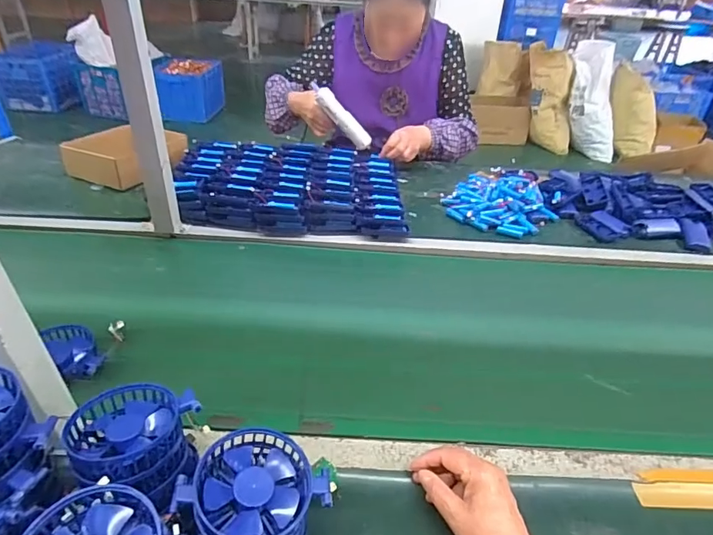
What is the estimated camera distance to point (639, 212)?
0.911 m

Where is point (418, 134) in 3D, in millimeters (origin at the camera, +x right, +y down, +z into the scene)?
(148, -317, 1088)

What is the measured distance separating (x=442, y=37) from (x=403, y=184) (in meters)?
0.370

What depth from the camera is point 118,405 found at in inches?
16.76

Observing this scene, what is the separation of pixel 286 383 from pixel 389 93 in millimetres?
770

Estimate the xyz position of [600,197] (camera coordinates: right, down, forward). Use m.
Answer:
(0.510, -0.145, 0.950)

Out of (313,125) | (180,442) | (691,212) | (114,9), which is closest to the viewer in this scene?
(180,442)

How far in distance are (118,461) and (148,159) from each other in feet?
1.739

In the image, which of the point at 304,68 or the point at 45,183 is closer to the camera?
the point at 45,183

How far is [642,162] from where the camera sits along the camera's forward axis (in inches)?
56.18

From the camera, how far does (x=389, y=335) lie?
0.782m

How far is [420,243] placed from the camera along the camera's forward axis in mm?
851

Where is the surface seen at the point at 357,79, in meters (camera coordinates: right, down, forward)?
(0.003, -0.471, 1.142)

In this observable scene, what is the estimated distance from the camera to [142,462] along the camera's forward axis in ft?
1.219

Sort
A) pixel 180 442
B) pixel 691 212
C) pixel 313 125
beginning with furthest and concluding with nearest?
pixel 313 125 → pixel 691 212 → pixel 180 442

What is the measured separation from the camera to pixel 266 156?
1016mm

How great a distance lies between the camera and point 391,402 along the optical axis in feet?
2.529

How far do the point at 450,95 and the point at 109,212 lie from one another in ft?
2.708

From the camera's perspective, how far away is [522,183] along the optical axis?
0.983 meters

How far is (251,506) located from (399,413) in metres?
0.452

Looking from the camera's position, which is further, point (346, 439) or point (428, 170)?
point (428, 170)

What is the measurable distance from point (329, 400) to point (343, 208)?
1.141 feet

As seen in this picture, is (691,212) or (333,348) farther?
(691,212)
